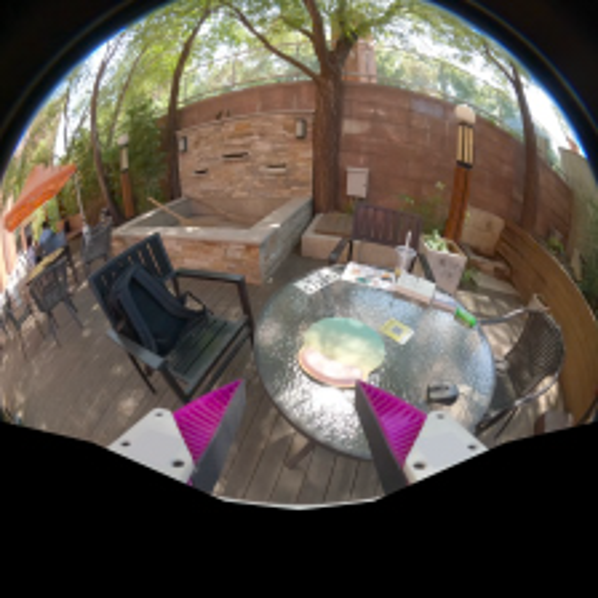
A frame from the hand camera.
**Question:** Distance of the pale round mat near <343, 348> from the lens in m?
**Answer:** 0.61m.

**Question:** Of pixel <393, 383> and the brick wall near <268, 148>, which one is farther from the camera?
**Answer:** The brick wall near <268, 148>.

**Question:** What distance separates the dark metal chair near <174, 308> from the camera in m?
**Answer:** 1.03m.

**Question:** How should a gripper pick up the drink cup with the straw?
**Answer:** Grip it gently around the sides and keep it upright so it isn't crushed and nothing spills.

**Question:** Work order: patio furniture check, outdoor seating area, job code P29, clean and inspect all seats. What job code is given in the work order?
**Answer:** P29

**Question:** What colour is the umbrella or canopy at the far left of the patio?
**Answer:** It is orange.

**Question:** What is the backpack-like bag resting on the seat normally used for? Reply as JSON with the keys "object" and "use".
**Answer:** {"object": "bag", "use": "carrying personal belongings"}

